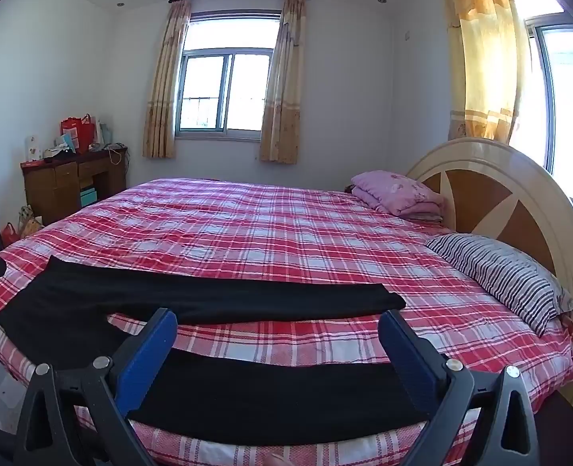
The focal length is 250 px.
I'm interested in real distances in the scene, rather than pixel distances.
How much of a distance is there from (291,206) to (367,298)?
0.74 m

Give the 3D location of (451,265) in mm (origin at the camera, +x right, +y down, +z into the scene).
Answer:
(604, 113, 741)

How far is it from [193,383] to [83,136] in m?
2.81

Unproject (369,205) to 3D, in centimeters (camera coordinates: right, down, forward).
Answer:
(50.3, -16.7, 142.0)

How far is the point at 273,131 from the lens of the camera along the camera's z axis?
220.2cm

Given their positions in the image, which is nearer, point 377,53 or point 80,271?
point 80,271

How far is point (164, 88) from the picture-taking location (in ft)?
6.65

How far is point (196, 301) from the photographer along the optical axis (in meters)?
0.45

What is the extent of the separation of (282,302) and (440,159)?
1.46 metres

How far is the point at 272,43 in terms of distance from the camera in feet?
6.75

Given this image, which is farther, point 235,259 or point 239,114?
point 239,114

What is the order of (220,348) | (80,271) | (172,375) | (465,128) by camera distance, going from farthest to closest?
(465,128)
(80,271)
(220,348)
(172,375)

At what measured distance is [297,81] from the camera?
2.06 meters

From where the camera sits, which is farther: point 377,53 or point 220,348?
point 377,53

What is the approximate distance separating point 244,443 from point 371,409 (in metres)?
0.17

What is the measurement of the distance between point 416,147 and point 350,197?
32.13 inches

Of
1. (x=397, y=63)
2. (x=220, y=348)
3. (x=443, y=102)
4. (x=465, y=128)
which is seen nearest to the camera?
(x=220, y=348)

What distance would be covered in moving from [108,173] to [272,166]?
176.0cm

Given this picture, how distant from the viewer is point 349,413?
0.803 feet

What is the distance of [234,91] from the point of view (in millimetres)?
2257

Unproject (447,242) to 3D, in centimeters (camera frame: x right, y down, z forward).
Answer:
(63.6, 3.2, 82.0)

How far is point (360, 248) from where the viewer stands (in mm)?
796

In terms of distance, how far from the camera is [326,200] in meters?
1.43
